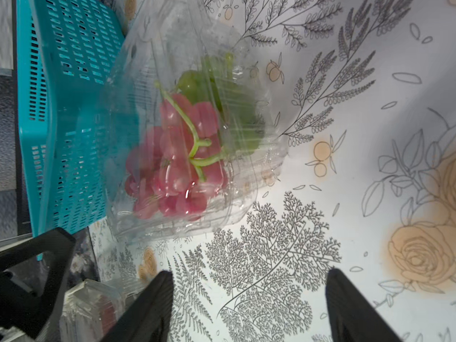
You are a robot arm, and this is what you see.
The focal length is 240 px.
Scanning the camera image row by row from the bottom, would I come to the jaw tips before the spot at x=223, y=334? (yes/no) No.
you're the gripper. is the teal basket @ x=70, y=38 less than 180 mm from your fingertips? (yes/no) No.
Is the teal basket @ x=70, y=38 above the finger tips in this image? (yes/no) Yes.
